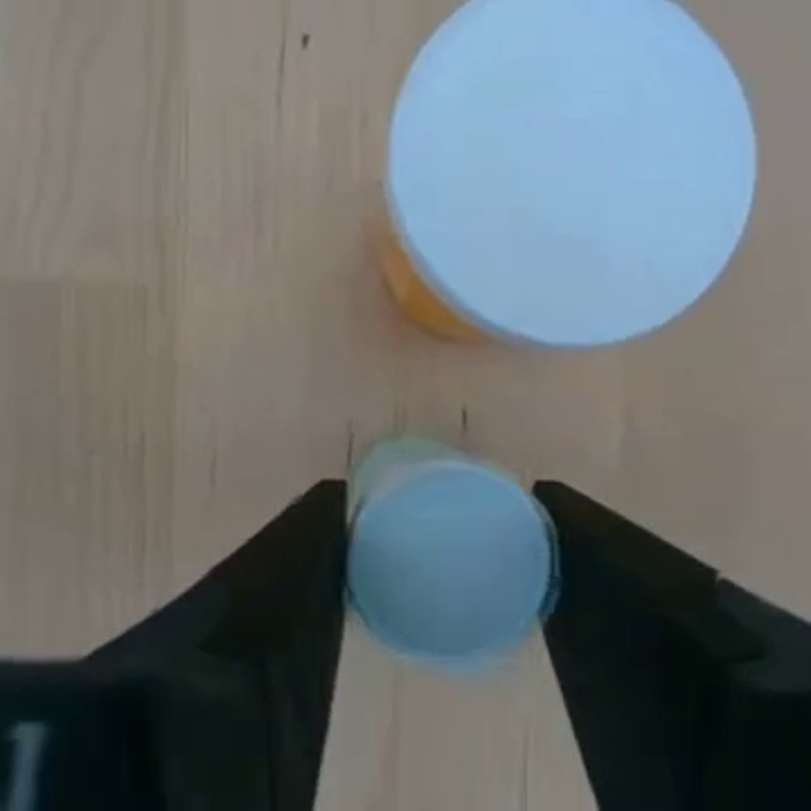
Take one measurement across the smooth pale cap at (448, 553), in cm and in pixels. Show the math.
Physical size ~ 2.6 cm
Endpoints: (348, 552), (558, 556)
Apparent size = sqrt((558 - 348)**2 + (556 - 552)**2) = 210 px
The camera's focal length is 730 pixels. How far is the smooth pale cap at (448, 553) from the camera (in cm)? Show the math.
Distance from the camera = focal length * physical size / apparent size = 730 * 2.6 / 210 = 9.0 cm
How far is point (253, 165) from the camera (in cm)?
15.0
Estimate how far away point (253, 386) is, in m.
0.151
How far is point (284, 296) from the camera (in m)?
0.151
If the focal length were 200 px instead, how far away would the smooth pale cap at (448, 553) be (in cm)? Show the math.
Distance from the camera = focal length * physical size / apparent size = 200 * 2.6 / 210 = 2.5 cm
